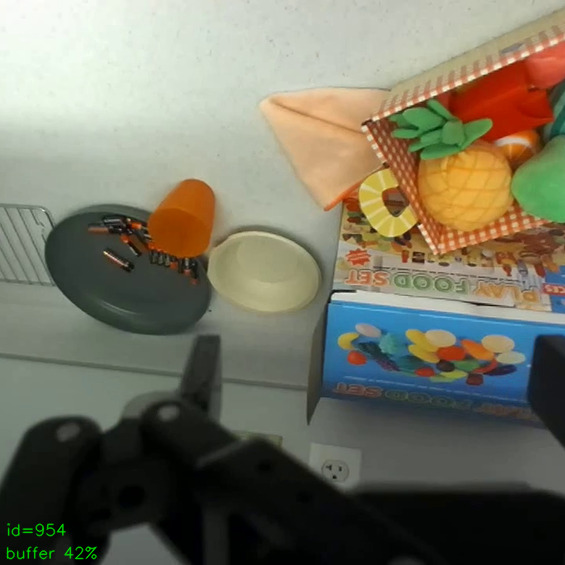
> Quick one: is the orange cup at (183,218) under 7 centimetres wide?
No.
